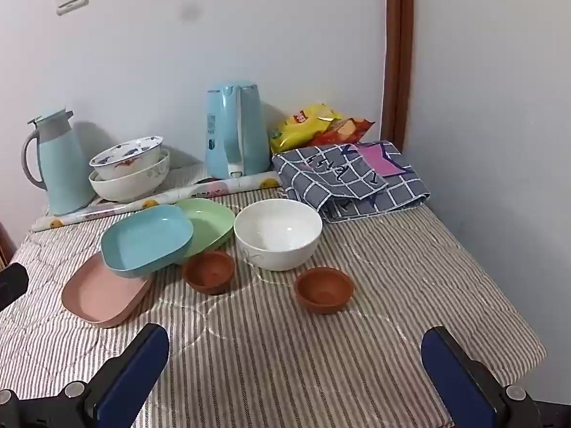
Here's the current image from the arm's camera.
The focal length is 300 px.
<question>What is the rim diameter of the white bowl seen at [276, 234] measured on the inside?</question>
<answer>11.6cm</answer>
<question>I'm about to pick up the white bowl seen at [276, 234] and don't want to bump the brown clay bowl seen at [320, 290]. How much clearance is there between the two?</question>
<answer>1.1cm</answer>
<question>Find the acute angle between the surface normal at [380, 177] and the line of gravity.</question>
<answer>24°</answer>
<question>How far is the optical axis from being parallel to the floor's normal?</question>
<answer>56°</answer>
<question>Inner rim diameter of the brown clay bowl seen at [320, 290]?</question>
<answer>6.3cm</answer>
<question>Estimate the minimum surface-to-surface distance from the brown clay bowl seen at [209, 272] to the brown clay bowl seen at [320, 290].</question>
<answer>8.3cm</answer>
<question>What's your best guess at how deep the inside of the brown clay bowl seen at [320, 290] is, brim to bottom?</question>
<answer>2.2cm</answer>
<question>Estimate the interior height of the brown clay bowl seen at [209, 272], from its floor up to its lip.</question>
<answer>1.9cm</answer>
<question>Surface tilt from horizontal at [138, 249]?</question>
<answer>5°</answer>
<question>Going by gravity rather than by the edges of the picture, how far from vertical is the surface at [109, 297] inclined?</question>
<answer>84°</answer>
